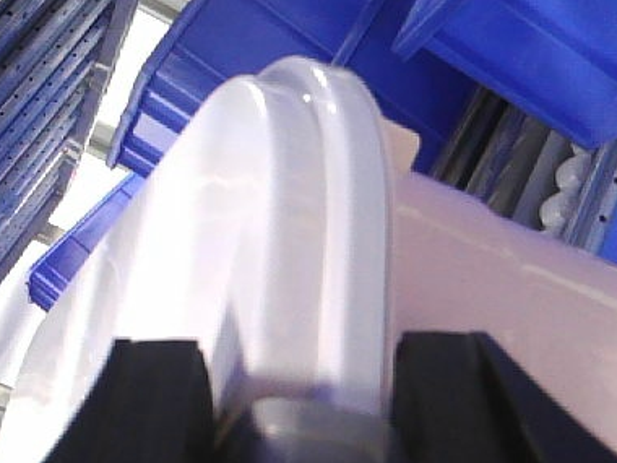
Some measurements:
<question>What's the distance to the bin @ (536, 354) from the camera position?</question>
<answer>143 millimeters</answer>
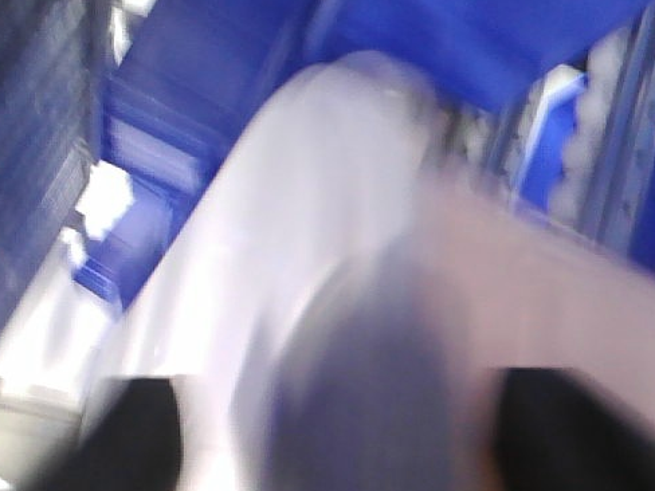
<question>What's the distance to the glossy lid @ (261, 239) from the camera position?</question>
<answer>167 millimeters</answer>
